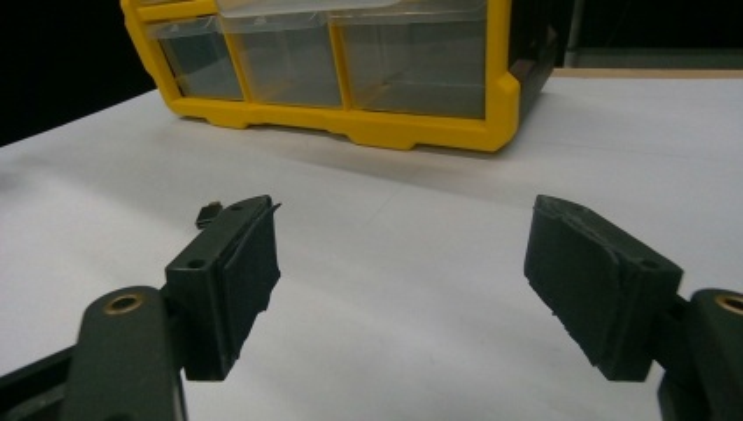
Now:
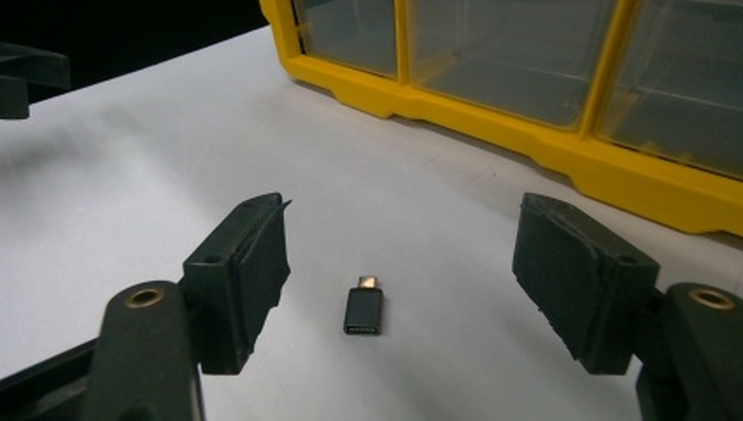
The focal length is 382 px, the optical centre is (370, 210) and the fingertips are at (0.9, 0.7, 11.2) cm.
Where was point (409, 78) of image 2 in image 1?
[251, 97]
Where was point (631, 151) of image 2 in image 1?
[375, 112]
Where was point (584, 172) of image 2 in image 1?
[353, 130]
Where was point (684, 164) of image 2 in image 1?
[404, 112]
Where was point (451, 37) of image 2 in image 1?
[284, 73]
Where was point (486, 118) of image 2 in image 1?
[297, 111]
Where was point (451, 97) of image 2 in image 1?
[278, 104]
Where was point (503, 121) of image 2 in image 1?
[306, 111]
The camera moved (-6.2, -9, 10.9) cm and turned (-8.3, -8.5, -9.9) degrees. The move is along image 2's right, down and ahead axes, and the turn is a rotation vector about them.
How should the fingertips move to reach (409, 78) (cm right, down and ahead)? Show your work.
In image 1: (251, 97)
Lens distortion: small
Corrected for the turn = (251, 97) rotated by (8.3, 8.5, 9.9) degrees = (332, 24)
Disparity in x = 332 - 409 = -77 px
Pixels from centre = 332 - 370 = -38 px
Depth = (focal length × move right - pixels from centre × move ahead) / disparity = (382 × (-6.2) - (-38) × 10.9) / (-77) = (-2368.4 - (-414.2)) / (-77) = -1954.2 / (-77) = 25.4 cm
Right of the camera = (x - centre x) × depth / focal length = (409 - 370) × 25.4 / 382 = 2.6 cm
Down from the camera = (y - centre y) × depth / focal length = (78 - 210) × 25.4 / 382 = -8.8 cm
From the fingertips = (right, down, depth) - fingertips = (2.6, -8.8, 25.4) - (0.9, 0.7, 11.2) = (1.7, -9.5, 14.2) cm
Between the fingers? no
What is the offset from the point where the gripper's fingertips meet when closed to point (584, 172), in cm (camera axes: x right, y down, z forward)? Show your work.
In image 1: (353, 130)
Lens distortion: small
Corrected for the turn = (353, 130) rotated by (8.3, 8.5, 9.9) degrees = (430, 73)
Disparity in x = 430 - 584 = -154 px
Pixels from centre = 430 - 370 = 60 px
Depth = (focal length × move right - pixels from centre × move ahead) / disparity = (382 × (-6.2) - 60 × 10.9) / (-154) = (-2368.4 - 654) / (-154) = -3022.4 / (-154) = 19.6 cm
Right of the camera = (x - centre x) × depth / focal length = (584 - 370) × 19.6 / 382 = 11.0 cm
Down from the camera = (y - centre y) × depth / focal length = (172 - 210) × 19.6 / 382 = -1.9 cm
From the fingertips = (right, down, depth) - fingertips = (11.0, -1.9, 19.6) - (0.9, 0.7, 11.2) = (10.1, -2.6, 8.4) cm
Between the fingers? no
